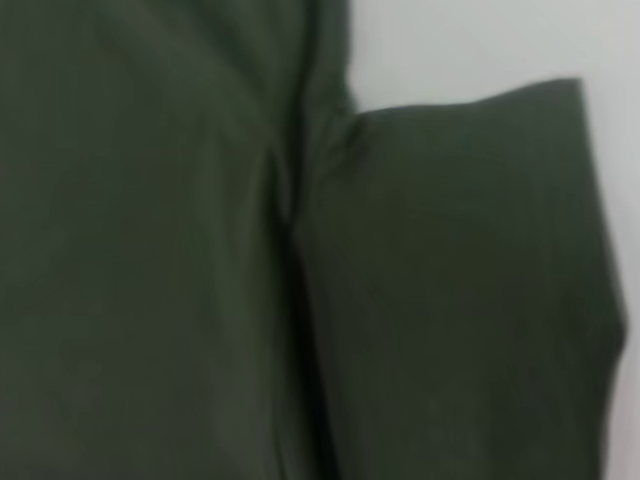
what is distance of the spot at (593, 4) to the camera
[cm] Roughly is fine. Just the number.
26
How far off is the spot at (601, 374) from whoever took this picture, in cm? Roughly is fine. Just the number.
25
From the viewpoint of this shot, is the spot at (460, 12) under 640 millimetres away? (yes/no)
Yes
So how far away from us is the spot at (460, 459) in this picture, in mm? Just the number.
266
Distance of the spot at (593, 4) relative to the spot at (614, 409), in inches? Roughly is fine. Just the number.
5
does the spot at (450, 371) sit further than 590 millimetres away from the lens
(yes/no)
No
